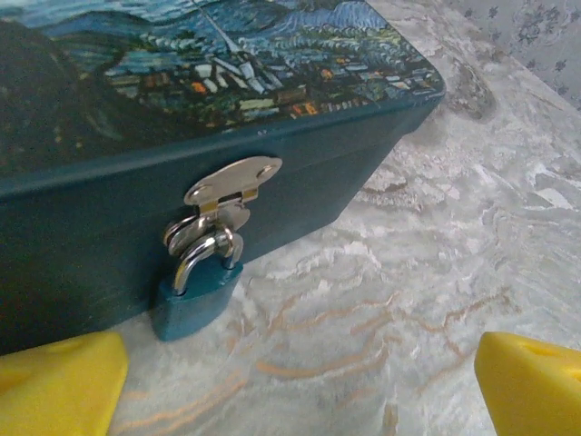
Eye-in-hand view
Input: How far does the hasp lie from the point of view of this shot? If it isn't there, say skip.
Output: 3 inches.
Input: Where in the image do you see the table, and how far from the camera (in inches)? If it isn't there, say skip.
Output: (408, 273), 7 inches
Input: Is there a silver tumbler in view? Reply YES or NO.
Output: NO.
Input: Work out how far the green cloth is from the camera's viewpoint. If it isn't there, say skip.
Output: skip
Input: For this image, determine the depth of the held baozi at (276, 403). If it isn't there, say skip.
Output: skip
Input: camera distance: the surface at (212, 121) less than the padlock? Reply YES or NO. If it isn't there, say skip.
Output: YES.
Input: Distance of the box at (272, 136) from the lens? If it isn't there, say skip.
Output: 3 inches.
